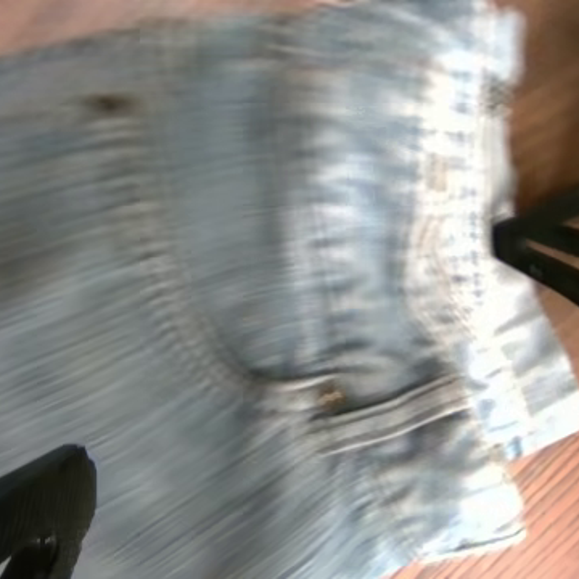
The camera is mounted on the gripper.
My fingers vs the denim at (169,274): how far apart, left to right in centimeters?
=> 6.7 centimeters left
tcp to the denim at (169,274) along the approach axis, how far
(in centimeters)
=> approx. 11.0 centimeters
